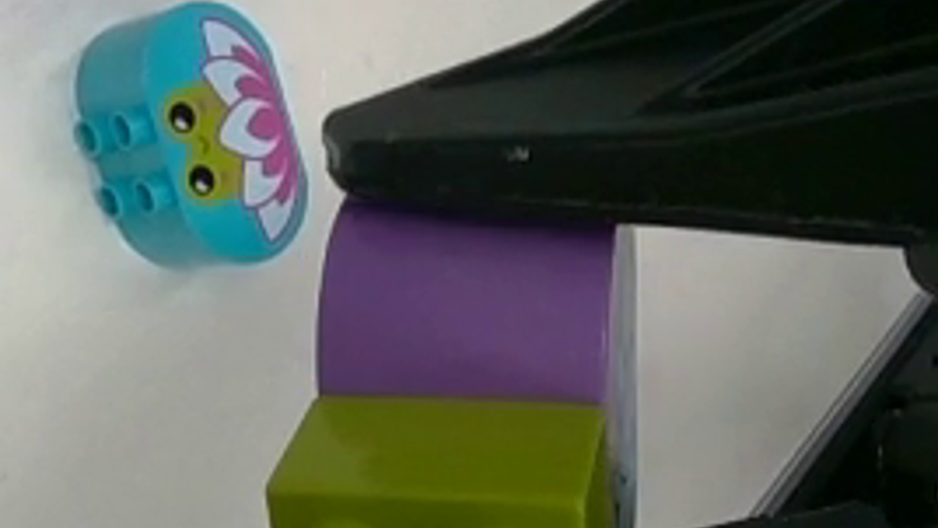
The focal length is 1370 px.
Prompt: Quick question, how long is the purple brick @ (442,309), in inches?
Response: Estimated 1.2 inches.

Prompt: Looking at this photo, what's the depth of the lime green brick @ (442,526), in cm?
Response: About 13.0 centimetres.

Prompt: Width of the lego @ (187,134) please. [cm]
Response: 5.0 centimetres

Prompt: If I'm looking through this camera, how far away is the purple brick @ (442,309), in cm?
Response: Roughly 14.3 centimetres.

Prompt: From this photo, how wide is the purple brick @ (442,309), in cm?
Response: Something like 1.9 centimetres.

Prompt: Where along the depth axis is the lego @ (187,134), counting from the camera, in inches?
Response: 12.4 inches, roughly.

